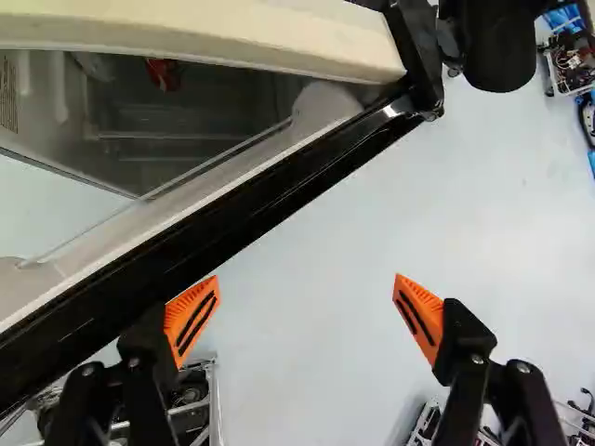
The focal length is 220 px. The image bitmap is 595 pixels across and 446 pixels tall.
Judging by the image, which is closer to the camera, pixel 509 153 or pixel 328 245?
pixel 328 245

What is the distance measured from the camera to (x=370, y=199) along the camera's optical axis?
115.8 cm

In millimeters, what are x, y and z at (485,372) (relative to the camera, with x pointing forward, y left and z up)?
(99, -82, -64)

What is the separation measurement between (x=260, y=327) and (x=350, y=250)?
54.7cm

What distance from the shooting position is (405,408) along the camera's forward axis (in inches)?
50.48

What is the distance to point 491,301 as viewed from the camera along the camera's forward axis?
1.568 metres

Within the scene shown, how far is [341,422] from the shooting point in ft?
3.658

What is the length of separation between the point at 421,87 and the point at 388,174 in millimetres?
1069

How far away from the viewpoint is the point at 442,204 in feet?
4.458

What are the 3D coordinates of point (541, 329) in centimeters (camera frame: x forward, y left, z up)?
(186.6, -204.1, -84.8)

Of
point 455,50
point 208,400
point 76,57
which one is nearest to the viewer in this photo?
point 76,57

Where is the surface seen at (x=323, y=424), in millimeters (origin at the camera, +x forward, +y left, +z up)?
(1077, -86, -943)

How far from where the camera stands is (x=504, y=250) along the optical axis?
161.9 centimetres

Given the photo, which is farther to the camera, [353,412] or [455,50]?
[353,412]

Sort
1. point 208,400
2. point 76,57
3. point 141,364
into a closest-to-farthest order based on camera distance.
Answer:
1. point 141,364
2. point 76,57
3. point 208,400

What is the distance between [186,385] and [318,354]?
56.3cm

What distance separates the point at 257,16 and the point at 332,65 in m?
0.062

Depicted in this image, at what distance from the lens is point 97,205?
0.724m

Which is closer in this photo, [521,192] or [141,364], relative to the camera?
[141,364]

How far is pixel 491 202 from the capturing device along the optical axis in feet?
5.091

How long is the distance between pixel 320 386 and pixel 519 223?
188.5cm

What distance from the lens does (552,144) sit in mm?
1895

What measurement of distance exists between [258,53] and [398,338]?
1.420 m
